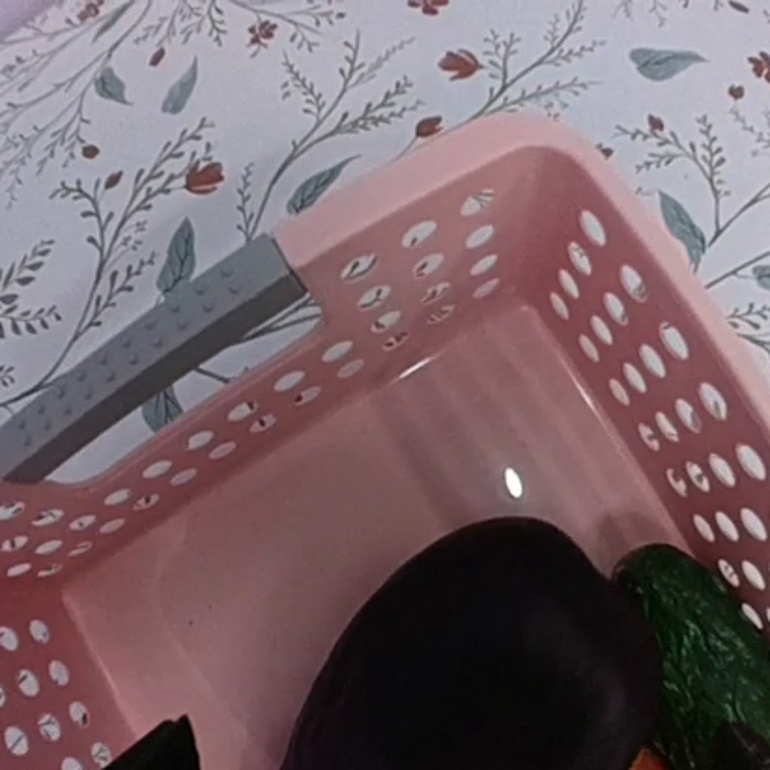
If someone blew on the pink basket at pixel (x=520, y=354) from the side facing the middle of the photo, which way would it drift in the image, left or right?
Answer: Right.
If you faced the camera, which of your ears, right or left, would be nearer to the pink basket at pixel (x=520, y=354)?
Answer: Left.
